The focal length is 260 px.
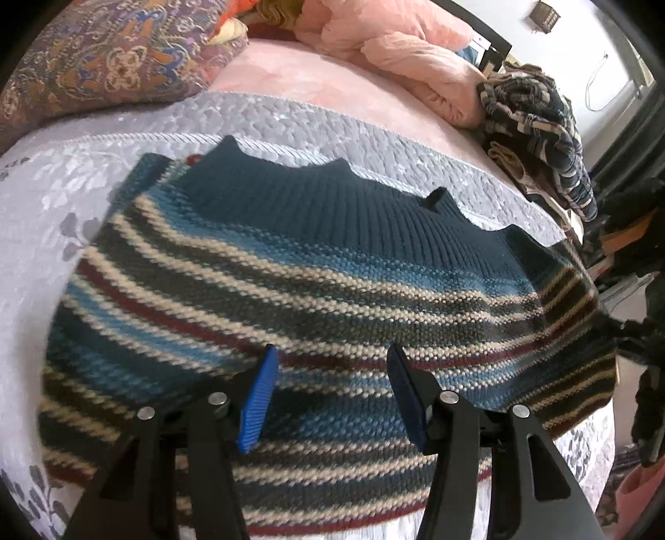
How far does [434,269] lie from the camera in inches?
7.16

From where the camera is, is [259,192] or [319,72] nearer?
[259,192]

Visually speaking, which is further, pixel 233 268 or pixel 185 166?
pixel 185 166

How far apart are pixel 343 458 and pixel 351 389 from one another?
40 millimetres

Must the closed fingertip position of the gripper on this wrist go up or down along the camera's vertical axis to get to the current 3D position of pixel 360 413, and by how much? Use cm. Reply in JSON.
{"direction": "down", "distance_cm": 3.6}

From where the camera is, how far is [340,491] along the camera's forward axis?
0.10 meters

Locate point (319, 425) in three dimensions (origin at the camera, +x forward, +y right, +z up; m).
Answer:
(0.117, -0.006, -0.073)

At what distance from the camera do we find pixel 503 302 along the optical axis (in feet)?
0.62

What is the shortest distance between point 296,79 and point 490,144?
1.752 ft

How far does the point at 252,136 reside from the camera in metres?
0.23

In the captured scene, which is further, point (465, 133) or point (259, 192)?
point (465, 133)

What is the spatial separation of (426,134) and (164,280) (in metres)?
0.50

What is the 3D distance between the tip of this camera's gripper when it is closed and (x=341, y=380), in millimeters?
19

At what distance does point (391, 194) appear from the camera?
0.830 feet

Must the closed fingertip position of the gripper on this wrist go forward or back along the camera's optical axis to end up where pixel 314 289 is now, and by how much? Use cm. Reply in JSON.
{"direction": "forward", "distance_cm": 2.1}

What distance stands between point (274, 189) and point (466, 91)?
598 millimetres

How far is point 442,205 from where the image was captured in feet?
0.84

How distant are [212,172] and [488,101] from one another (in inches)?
25.21

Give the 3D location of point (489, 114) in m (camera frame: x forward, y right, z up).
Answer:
(0.454, 0.404, 0.433)

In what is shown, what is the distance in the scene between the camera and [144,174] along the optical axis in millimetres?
146

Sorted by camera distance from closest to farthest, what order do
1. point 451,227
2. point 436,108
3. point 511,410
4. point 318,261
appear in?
point 511,410 < point 318,261 < point 451,227 < point 436,108

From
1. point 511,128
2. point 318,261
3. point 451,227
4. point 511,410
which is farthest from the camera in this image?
point 511,128

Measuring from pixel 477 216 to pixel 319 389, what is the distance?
33.0cm

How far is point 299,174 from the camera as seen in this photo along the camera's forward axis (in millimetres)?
202

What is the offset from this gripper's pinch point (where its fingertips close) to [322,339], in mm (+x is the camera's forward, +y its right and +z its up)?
(10, -5, 3)

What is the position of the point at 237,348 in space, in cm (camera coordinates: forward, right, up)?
(12.3, -4.9, -3.4)

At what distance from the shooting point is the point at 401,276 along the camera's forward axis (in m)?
0.17
